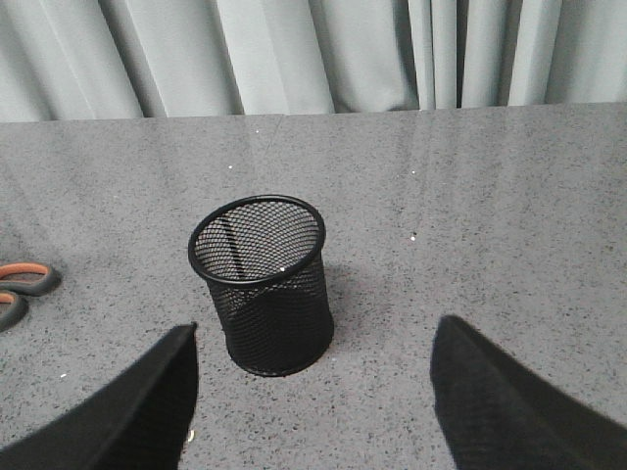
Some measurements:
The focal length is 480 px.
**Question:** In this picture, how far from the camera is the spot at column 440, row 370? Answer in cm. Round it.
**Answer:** Around 11 cm.

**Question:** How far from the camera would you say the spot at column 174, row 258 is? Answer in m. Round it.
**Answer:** Roughly 0.45 m from the viewpoint.

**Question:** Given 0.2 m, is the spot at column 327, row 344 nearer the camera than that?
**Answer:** No

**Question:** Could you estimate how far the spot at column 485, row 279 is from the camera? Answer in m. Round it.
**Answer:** The spot at column 485, row 279 sits about 0.38 m away.

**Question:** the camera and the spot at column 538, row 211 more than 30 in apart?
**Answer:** No

